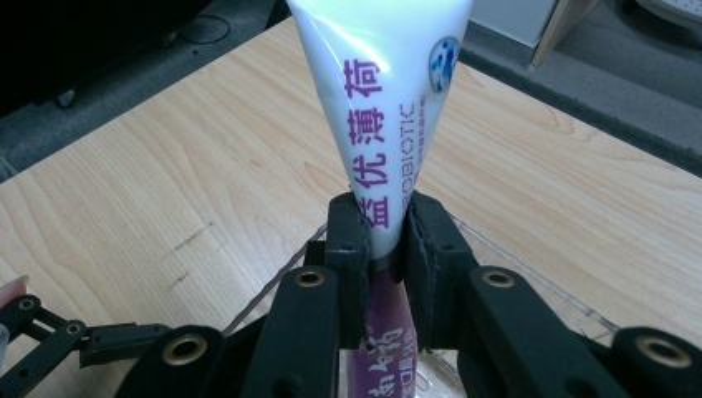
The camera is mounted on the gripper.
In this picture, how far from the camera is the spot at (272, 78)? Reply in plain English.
I'd estimate 334 mm.
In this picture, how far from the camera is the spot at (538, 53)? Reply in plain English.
I'd estimate 1197 mm.
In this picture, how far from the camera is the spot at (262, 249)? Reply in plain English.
I'd estimate 238 mm.
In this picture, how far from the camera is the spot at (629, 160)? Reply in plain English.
I'd estimate 271 mm.
